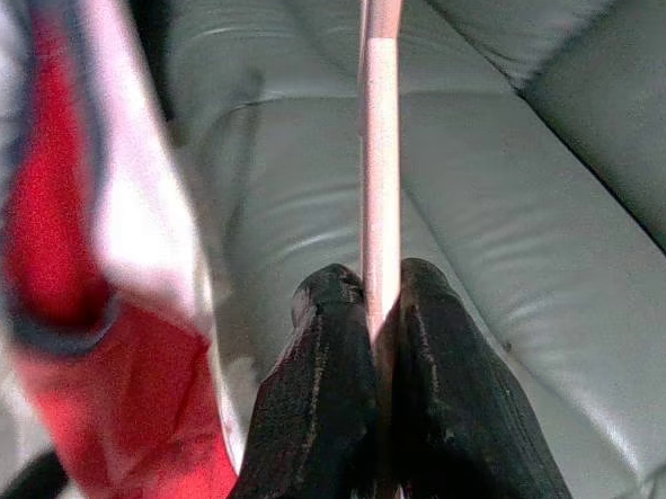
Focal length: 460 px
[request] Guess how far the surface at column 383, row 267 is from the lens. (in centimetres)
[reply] 8.1 cm
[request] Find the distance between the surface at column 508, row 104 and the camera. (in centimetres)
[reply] 76.5 cm
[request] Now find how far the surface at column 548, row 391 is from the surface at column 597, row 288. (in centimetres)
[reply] 15.4 cm
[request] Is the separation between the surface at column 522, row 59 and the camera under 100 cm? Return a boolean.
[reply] True
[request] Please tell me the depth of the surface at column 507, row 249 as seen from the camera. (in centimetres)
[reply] 53.4 cm
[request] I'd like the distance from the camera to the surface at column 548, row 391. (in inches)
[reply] 17.8 in
